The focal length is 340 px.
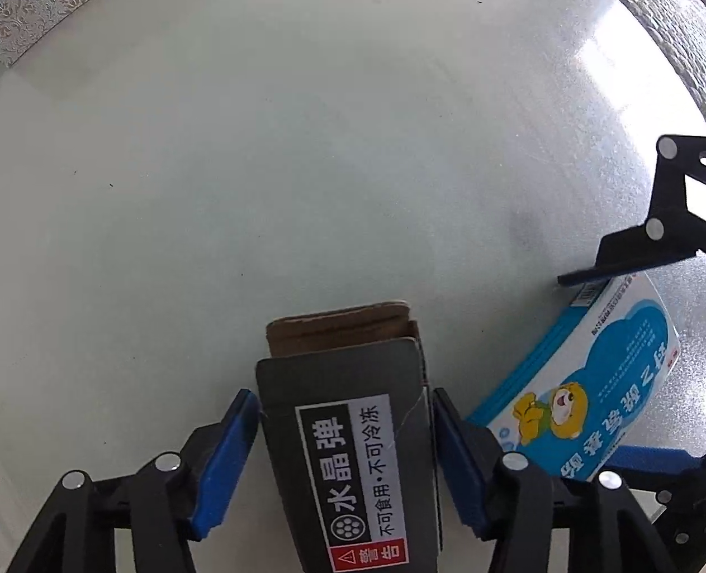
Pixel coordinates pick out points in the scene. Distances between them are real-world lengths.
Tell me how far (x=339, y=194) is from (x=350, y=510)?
0.112 metres

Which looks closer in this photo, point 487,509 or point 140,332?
point 487,509

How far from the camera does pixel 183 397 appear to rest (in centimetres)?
12.0

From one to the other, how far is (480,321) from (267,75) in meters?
0.139

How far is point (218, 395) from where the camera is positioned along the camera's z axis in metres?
0.121

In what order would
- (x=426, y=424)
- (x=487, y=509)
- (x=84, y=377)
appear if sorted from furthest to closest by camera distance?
(x=84, y=377)
(x=426, y=424)
(x=487, y=509)

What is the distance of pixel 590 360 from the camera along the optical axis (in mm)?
103

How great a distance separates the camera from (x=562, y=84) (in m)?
0.136

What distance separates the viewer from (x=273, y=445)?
0.094 m

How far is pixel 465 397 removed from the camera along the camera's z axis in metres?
0.124

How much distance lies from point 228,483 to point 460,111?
0.163 m

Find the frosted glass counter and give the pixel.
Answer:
(290,167)

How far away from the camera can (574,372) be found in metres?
0.105

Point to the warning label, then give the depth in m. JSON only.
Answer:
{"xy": [351, 468], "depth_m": 0.095}

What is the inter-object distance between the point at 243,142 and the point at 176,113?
41mm

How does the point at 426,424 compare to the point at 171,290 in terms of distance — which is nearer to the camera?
the point at 426,424

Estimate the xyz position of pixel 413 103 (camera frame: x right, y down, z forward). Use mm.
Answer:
(26, -79, 131)

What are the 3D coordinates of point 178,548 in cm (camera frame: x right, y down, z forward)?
(-3.2, 4.9, 4.4)

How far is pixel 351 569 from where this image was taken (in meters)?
0.092
